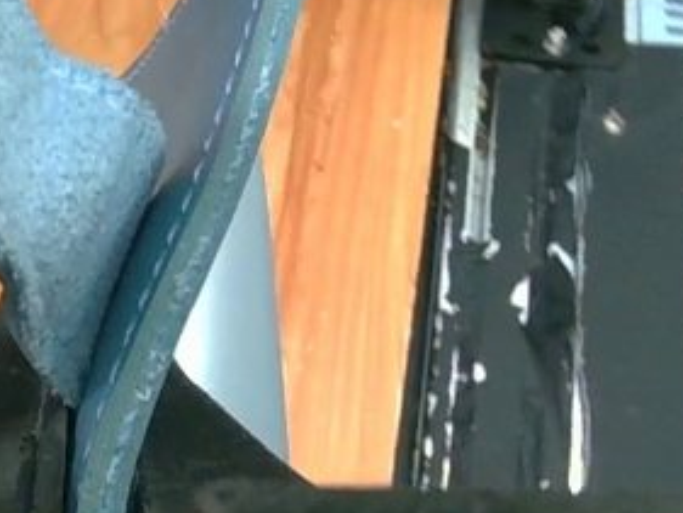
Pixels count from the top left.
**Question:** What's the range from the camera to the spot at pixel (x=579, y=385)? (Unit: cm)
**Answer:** 50.8 cm.

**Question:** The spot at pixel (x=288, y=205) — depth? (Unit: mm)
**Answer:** 525 mm.

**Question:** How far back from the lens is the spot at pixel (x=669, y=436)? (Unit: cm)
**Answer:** 50.5 cm.

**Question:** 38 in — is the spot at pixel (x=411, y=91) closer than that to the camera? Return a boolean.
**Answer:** True

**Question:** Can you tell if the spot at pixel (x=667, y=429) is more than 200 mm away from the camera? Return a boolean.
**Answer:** True

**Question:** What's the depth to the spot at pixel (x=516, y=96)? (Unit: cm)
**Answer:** 56.5 cm.

